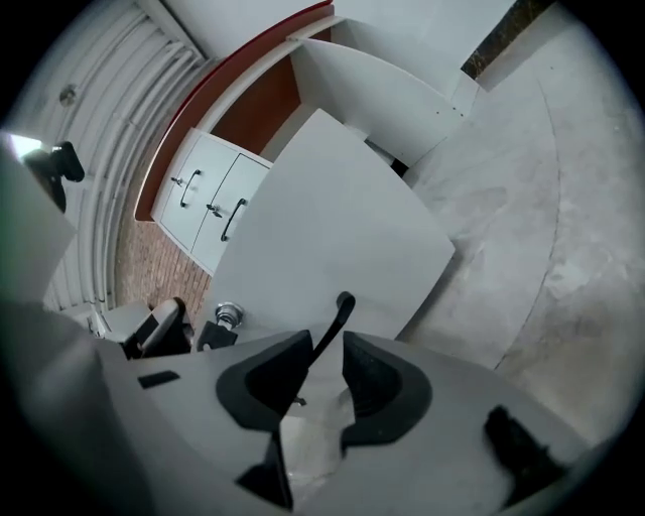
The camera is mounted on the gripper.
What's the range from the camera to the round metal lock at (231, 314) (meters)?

0.089

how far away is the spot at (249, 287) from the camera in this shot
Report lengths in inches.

3.7

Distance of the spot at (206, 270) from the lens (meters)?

0.348

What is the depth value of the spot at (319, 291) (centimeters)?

10.4

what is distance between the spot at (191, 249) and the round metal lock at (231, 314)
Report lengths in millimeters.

404

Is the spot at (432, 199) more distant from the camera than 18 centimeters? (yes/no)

yes

